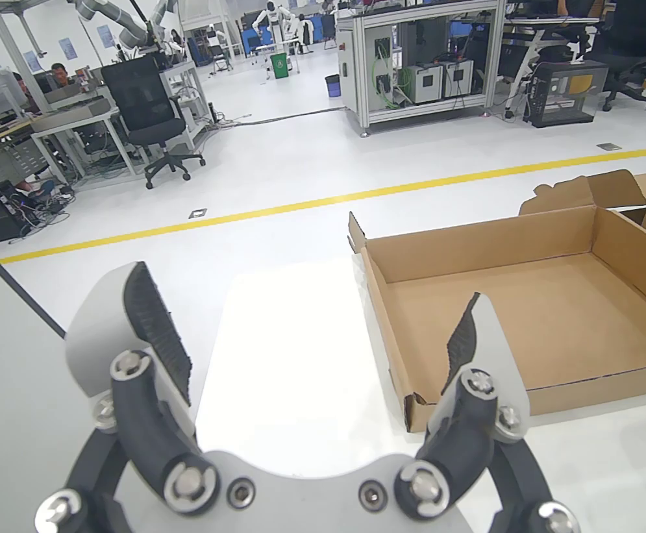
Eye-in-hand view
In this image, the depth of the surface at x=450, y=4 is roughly 2544 mm.
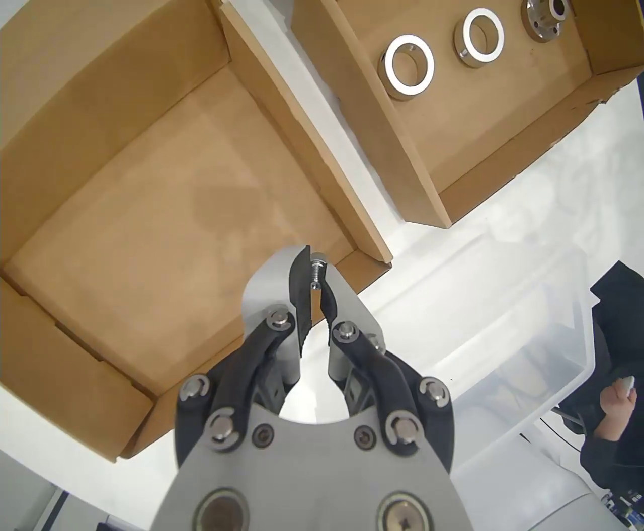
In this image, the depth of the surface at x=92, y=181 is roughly 197 mm.
